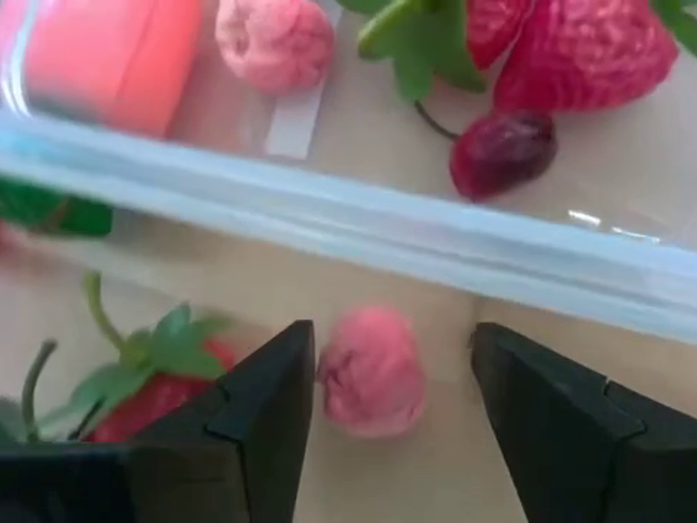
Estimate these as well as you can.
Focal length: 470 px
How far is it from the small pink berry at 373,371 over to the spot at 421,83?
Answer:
My estimate is 7.7 centimetres.
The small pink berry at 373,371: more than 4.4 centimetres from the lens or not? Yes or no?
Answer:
yes
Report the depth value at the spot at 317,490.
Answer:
11.2 centimetres from the camera.
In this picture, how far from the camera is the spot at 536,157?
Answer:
Depth: 11.0 centimetres.
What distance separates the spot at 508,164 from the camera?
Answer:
The spot at 508,164 sits about 11.0 centimetres away.
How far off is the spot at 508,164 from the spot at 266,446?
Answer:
~8.3 centimetres
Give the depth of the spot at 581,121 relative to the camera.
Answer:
The depth is 12.1 centimetres.
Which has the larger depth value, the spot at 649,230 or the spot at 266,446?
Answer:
The spot at 649,230 is further away.
